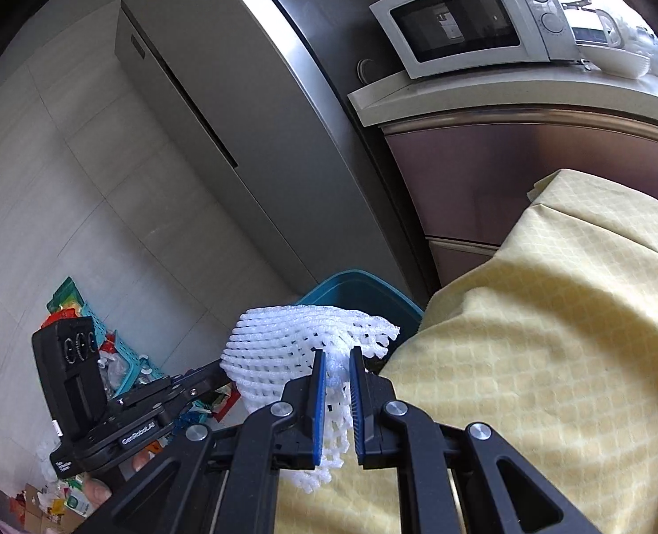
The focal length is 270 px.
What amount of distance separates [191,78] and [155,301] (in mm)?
1010

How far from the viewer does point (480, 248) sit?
23.31 inches

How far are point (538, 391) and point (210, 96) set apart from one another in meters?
0.909

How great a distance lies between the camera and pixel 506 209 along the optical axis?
46.6 cm

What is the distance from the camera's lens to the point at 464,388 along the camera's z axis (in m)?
0.130

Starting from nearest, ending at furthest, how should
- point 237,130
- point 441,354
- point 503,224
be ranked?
point 441,354
point 503,224
point 237,130

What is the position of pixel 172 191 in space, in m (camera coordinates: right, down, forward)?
(-0.751, -0.378, 1.127)

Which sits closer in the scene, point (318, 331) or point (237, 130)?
point (318, 331)

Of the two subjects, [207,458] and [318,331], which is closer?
[207,458]

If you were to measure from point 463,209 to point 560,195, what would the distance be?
14.92 inches

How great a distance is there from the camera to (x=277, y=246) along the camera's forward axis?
1203 mm

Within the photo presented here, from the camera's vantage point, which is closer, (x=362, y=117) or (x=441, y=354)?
(x=441, y=354)

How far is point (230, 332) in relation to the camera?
142.6 centimetres

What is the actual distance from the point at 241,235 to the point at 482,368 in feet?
4.586

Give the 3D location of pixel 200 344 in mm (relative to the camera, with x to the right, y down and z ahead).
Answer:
(-701, 406, 1321)

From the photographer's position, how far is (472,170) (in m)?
0.461

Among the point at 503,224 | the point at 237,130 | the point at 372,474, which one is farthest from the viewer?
the point at 237,130

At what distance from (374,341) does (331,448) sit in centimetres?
6.3

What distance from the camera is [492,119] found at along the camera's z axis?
35.4cm

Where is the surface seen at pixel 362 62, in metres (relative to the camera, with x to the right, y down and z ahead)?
(0.075, -0.497, 0.520)

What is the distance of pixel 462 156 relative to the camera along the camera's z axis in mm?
453

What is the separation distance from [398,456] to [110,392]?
4.313 feet

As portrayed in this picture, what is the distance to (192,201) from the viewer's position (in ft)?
3.943
